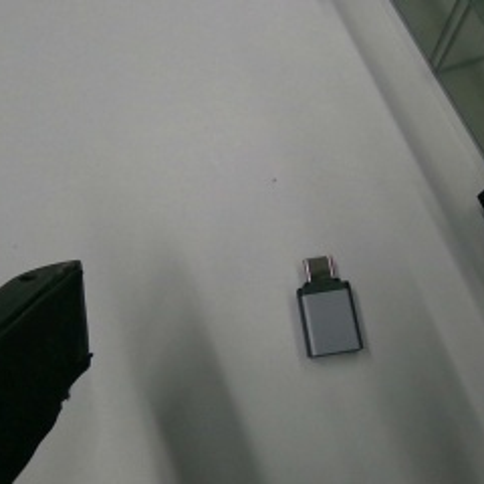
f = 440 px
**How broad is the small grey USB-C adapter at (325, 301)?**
About 1.3 centimetres

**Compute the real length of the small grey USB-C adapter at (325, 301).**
About 2.6 centimetres

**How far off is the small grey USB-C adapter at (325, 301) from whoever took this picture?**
About 11.6 centimetres

